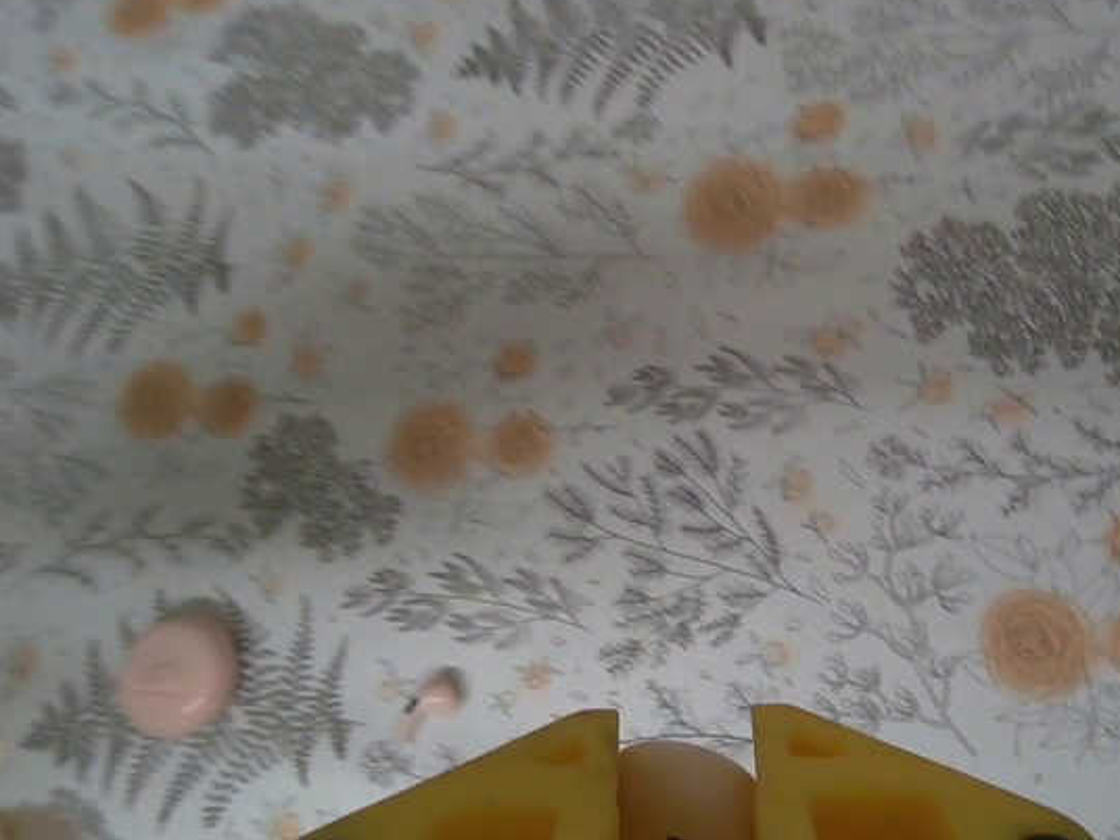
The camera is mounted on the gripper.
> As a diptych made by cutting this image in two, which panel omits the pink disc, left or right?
right
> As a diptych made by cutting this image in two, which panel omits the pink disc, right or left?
right
